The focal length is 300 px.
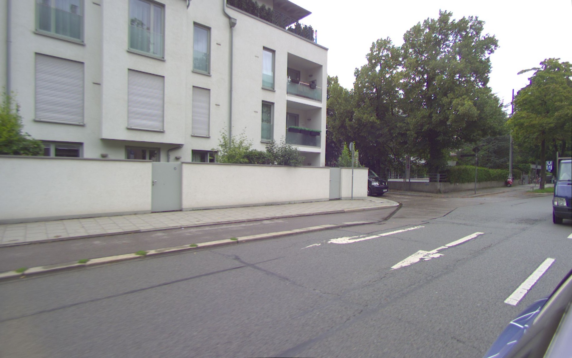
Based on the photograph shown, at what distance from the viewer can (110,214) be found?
28.4ft

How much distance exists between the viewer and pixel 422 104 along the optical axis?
2365cm

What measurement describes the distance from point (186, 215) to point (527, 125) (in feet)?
107

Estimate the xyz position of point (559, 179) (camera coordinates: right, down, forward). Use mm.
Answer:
(9323, 122, 9927)

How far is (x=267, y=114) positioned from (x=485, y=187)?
24.9m

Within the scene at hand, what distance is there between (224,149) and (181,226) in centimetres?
481

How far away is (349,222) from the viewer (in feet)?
31.6

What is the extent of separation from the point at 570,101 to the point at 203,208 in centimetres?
3145

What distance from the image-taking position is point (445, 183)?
24151 mm

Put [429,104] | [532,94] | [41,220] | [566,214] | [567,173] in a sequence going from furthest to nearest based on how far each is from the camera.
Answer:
1. [532,94]
2. [429,104]
3. [567,173]
4. [566,214]
5. [41,220]

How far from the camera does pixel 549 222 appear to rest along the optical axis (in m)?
9.62

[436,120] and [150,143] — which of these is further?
[436,120]

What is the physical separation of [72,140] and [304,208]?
29.6 feet

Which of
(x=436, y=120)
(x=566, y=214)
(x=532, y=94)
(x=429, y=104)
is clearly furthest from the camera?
(x=532, y=94)

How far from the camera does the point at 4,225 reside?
22.6 ft

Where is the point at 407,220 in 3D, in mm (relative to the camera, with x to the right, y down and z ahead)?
(4427, 1530, 10492)

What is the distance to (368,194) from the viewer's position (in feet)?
67.3

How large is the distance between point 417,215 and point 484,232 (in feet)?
12.6

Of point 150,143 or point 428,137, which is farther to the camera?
point 428,137

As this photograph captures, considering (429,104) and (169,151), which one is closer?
(169,151)

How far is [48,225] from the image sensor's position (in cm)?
714

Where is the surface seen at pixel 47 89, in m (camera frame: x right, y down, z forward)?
(-8.25, -2.90, 10.41)

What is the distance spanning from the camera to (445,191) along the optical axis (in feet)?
78.7
